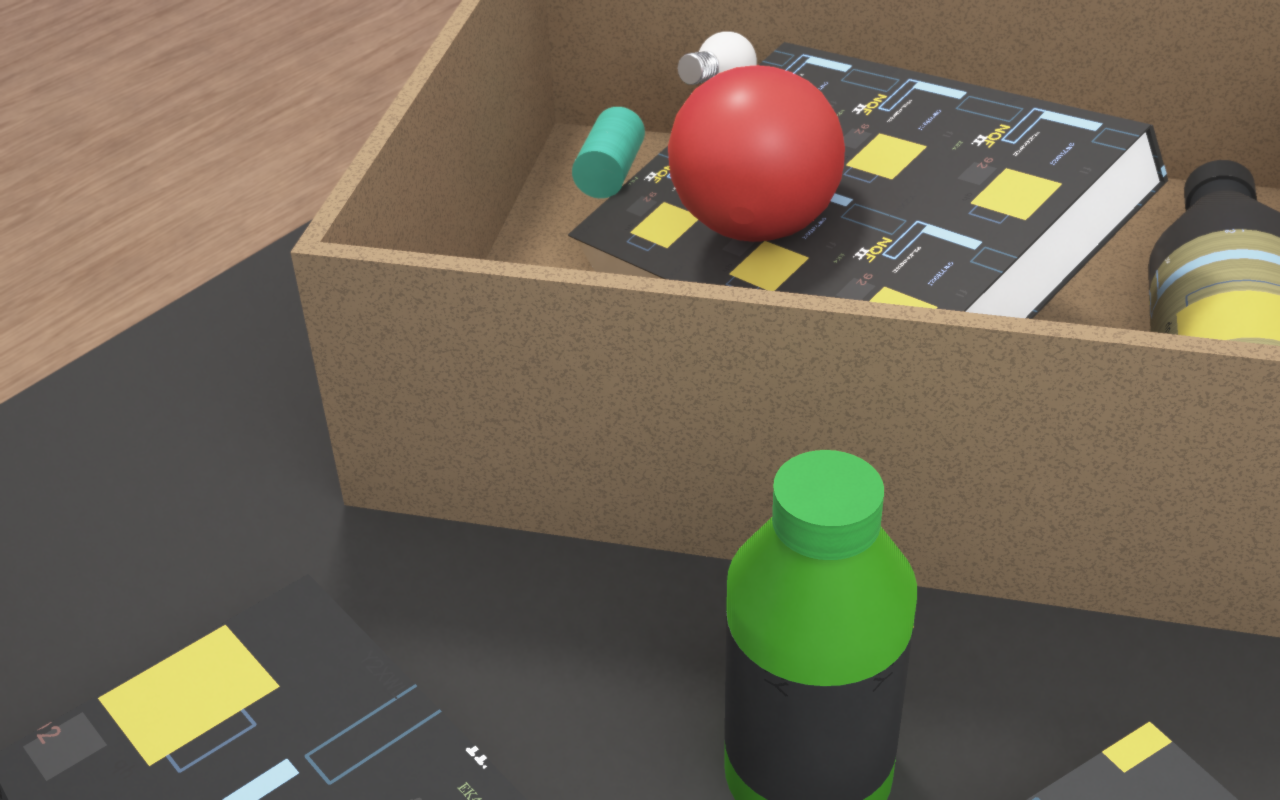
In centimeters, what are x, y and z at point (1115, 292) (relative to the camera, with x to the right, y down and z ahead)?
(21.3, -4.8, 68.4)

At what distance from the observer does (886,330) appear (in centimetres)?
48.7

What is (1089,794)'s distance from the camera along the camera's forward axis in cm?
45.1

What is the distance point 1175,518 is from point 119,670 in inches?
14.44

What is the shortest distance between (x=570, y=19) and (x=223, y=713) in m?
0.42

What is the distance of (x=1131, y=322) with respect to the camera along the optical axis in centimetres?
66.7

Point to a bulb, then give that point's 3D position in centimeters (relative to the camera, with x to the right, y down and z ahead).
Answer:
(716,58), at (3.4, -15.3, 68.5)

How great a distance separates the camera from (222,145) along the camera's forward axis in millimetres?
2084

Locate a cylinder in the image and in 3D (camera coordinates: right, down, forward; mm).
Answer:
[608,152], at (-14, -110, 681)

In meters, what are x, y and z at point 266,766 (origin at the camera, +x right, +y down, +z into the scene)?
(-0.115, 0.113, 0.472)

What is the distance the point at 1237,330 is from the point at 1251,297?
2.1cm

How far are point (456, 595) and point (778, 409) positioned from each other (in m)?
0.14

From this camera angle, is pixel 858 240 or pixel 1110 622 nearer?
pixel 1110 622

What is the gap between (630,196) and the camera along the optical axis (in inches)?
26.96

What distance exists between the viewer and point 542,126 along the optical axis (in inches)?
30.95

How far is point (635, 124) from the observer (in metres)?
0.71

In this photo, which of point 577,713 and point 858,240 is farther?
point 858,240

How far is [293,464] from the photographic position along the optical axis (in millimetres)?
617

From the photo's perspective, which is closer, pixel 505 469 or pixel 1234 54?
pixel 505 469
